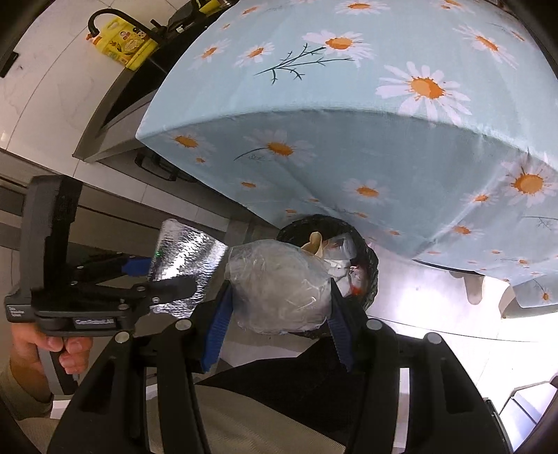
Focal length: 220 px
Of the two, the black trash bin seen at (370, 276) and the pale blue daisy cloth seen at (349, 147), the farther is the black trash bin.
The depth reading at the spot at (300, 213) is four hundred forty-four millimetres.
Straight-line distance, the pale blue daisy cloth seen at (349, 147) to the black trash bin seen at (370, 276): three hundred fourteen millimetres.
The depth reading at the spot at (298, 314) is ninety millimetres.
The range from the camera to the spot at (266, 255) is one hundred two millimetres.
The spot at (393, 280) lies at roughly eight hundred six millimetres from the camera.
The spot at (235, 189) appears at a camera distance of three hundred fifty-three millimetres.
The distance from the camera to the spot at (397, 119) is eighty-eight millimetres.
